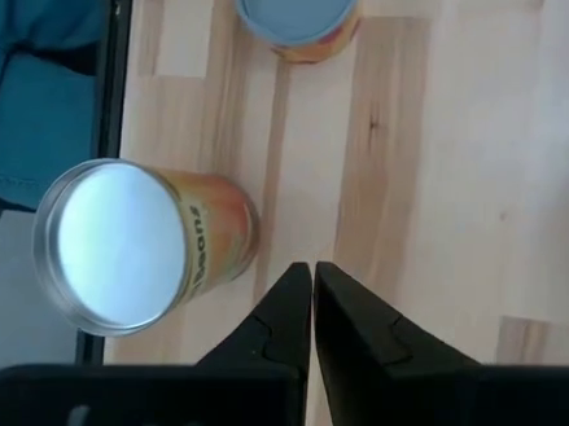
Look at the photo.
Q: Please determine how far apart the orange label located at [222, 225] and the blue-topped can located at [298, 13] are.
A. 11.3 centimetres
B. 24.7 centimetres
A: A
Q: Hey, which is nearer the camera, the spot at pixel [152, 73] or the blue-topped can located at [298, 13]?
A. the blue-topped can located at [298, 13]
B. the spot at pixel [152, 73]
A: A
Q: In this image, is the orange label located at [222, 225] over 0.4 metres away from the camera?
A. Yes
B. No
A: B
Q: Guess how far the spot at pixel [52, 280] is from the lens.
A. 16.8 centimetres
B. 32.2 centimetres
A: A
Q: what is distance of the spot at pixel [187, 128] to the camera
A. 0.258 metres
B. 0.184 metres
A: A
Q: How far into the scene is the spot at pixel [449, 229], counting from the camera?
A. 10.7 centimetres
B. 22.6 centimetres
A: B
